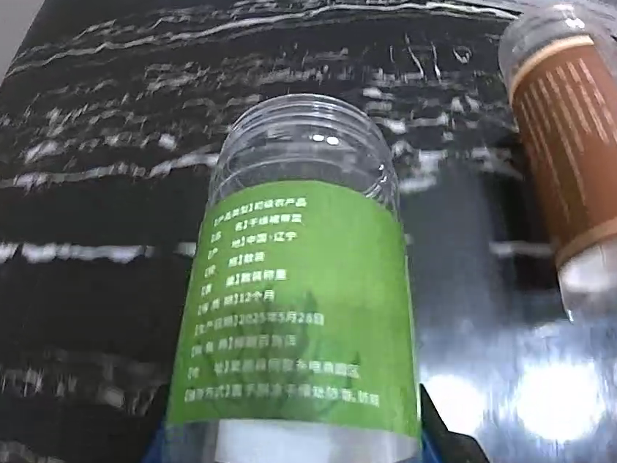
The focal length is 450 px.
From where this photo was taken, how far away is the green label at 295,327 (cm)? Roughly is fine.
Around 8 centimetres.

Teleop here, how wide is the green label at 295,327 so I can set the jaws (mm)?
Around 50 millimetres.

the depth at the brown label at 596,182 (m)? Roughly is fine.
Around 0.12 metres.

